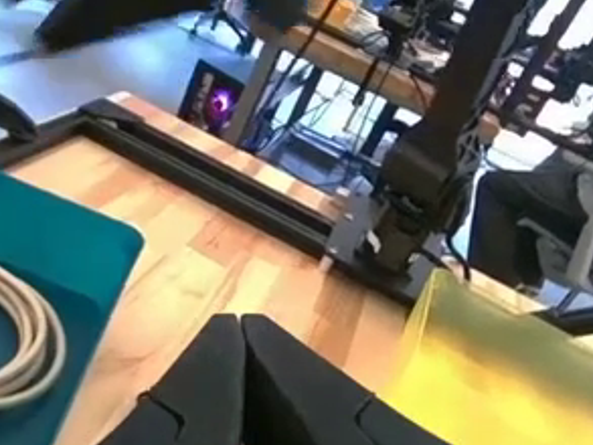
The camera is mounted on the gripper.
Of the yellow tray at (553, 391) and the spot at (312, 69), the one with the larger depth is the spot at (312, 69).
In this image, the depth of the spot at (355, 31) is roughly 82.3 in.
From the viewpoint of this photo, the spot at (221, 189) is 28.5 in away.
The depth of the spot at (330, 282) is 27.0 in.
